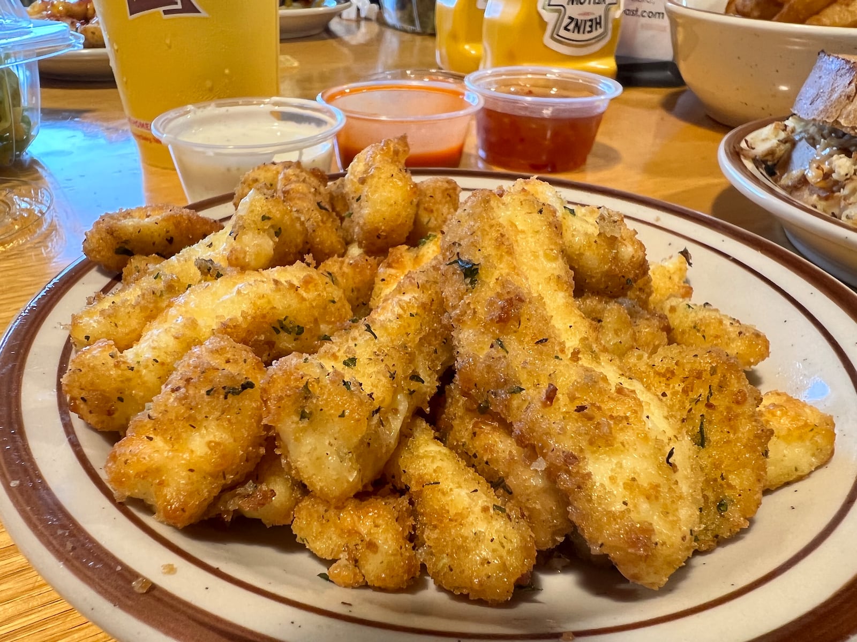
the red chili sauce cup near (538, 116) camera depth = 34.2 cm
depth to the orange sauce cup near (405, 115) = 36.0 cm
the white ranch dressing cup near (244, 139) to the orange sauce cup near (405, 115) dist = 7.3 cm
